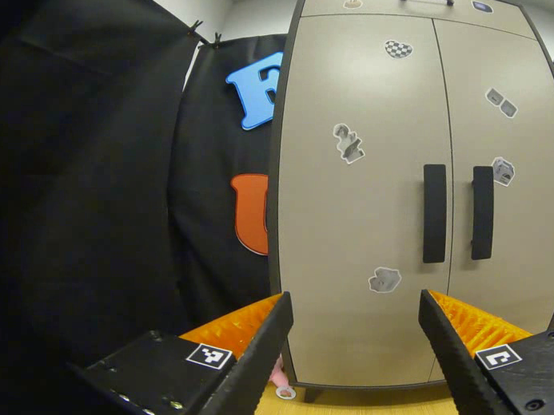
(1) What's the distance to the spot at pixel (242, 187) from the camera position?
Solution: Approx. 94.7 centimeters
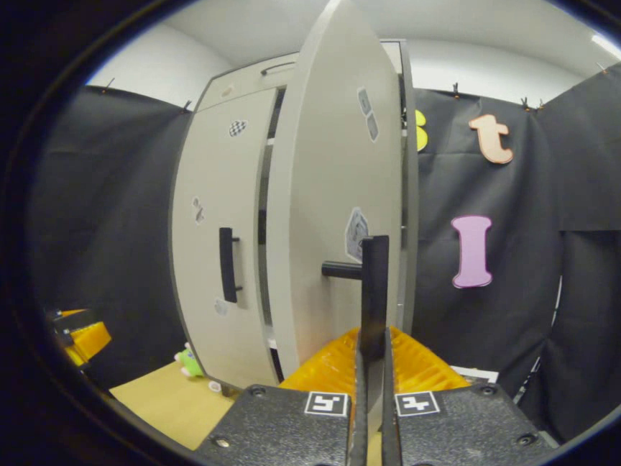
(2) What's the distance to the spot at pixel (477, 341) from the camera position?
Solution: Approx. 67.8 centimeters
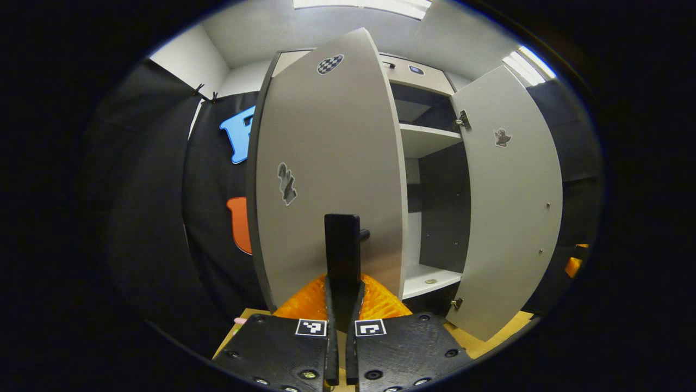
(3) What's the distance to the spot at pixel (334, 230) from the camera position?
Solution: Approx. 11.9 centimeters
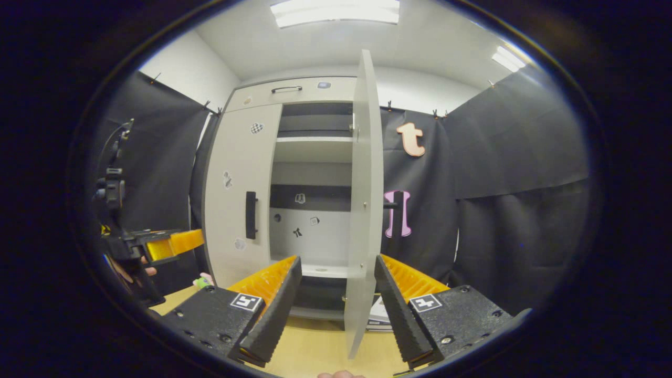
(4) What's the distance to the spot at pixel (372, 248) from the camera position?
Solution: Approx. 18.3 centimeters
